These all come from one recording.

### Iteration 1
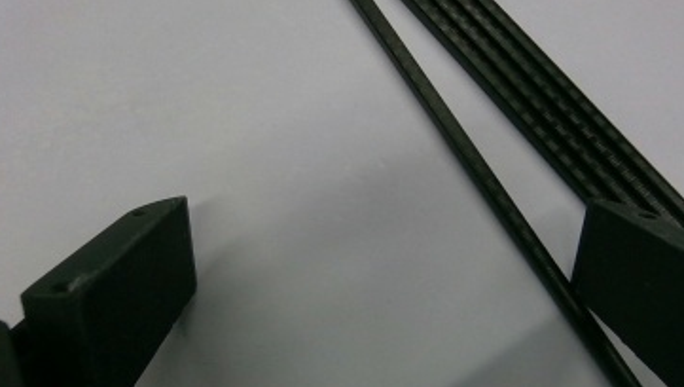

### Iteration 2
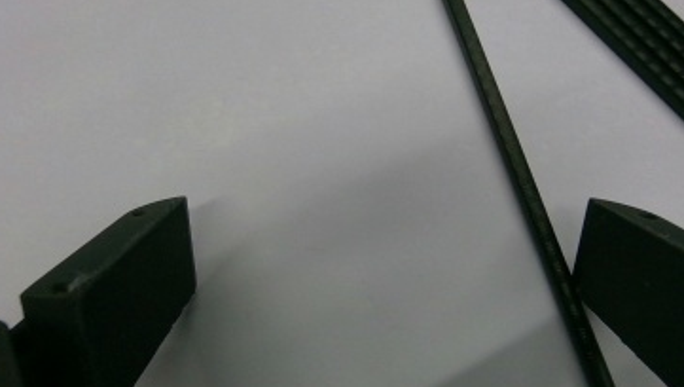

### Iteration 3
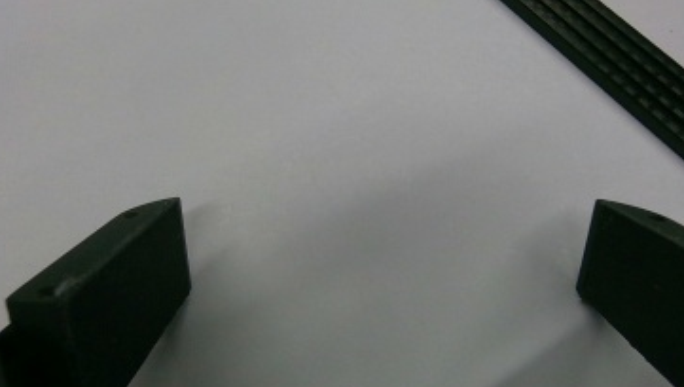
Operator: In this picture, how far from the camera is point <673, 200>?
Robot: around 4.2 in
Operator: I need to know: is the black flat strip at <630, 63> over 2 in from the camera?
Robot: yes
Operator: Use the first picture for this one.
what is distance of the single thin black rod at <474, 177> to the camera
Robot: around 4.4 in
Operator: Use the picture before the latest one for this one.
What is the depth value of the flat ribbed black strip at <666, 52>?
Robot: around 4.7 in
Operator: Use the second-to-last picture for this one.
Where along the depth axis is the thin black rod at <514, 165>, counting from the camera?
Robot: around 4.4 in
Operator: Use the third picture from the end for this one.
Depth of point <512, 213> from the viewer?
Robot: around 4.2 in
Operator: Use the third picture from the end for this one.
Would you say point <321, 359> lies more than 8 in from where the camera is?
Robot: no
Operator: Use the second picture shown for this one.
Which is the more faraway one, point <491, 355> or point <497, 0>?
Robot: point <497, 0>
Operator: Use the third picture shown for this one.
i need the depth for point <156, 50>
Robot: around 5.2 in
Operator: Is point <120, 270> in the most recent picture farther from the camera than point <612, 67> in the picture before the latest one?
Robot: no
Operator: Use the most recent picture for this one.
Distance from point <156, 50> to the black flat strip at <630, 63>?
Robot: around 5.8 in
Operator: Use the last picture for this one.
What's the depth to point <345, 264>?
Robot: around 4.0 in
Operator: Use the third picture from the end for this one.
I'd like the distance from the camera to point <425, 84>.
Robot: around 4.7 in
